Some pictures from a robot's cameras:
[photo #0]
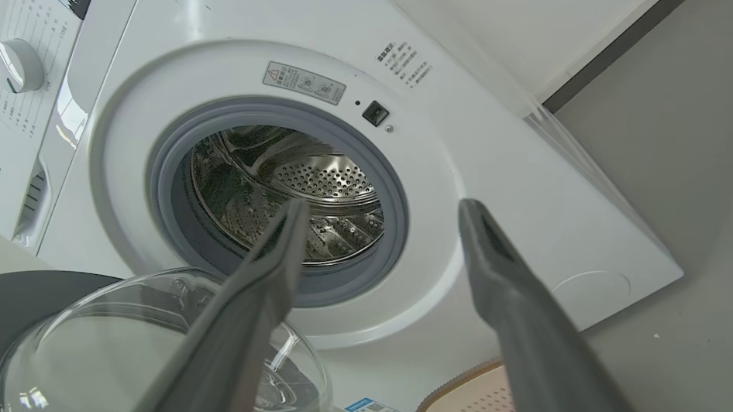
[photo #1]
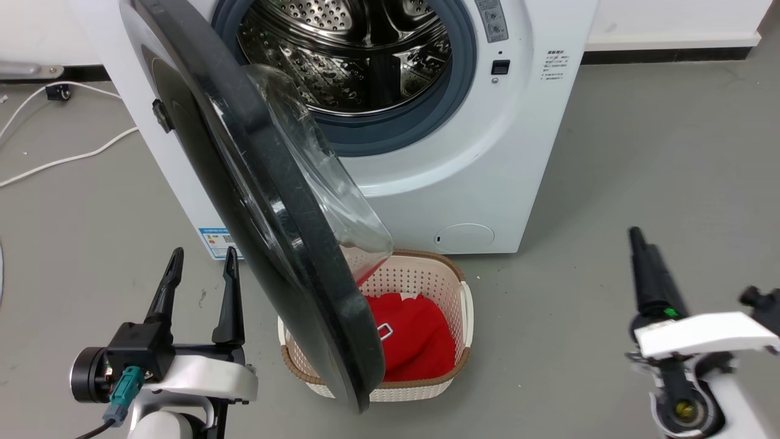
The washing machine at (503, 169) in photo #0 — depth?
0.424 metres.
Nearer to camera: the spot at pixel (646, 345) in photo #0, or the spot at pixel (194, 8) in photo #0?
The spot at pixel (194, 8) in photo #0.
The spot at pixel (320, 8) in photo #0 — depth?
0.340 metres.
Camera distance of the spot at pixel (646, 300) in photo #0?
0.559 metres.
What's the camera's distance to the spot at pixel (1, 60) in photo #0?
0.391 metres.
